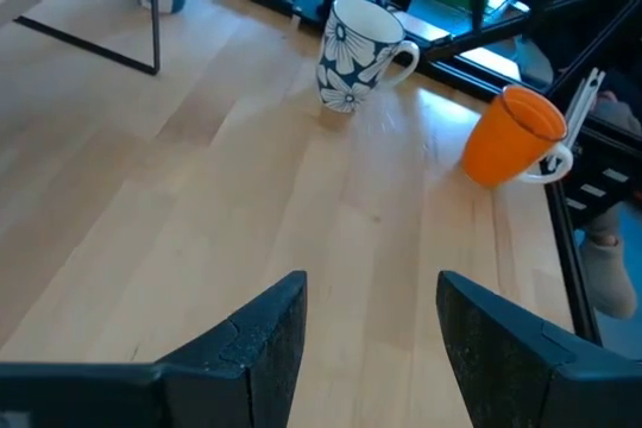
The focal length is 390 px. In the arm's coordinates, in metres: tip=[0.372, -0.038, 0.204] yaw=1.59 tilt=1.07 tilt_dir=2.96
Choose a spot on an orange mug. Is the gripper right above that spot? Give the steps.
Orange mug: at (516, 134)
Going straight down, the gripper lands: below the image
Error right in the image ≈ 0.238 m
Error up in the image ≈ 0.288 m
Image right, in the arm's axes = (cos(yaw), sin(yaw)) = (cos(1.59), sin(1.59)) = (-0.019, 1.000)
Image up, in the arm's axes = (-sin(yaw), cos(yaw)) = (-1.000, -0.019)
Move = error right × image right + error up × image up = 0.238 × (-0.019, 1.000) + 0.288 × (-1.000, -0.019) = (-0.293, 0.233) m
New position = tip + move = (0.372, -0.038) + (-0.293, 0.233) = (0.079, 0.195) m
Distance to move = √((-0.293)² + 0.233²) = 0.374 m
Lined up (within 0.02 m)? 0.374 ≥ 0.02, so no
